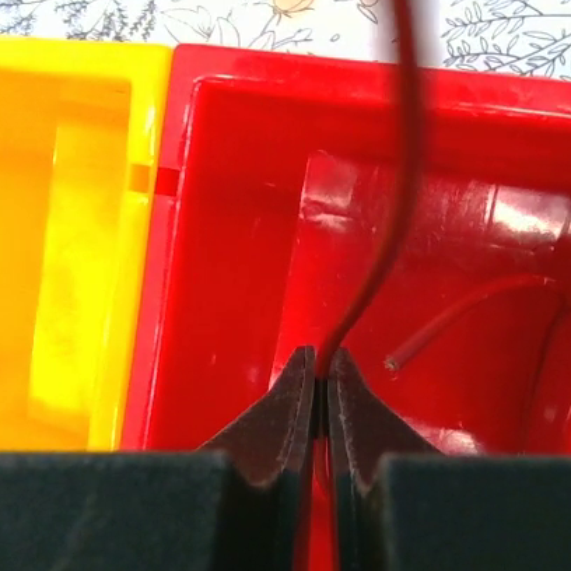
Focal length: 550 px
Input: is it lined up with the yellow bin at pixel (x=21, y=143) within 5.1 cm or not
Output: No.
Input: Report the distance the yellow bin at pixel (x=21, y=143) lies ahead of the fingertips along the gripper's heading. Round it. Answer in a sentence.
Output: The fingertips would draw even with the yellow bin at pixel (x=21, y=143) after a forward move of 11 cm.
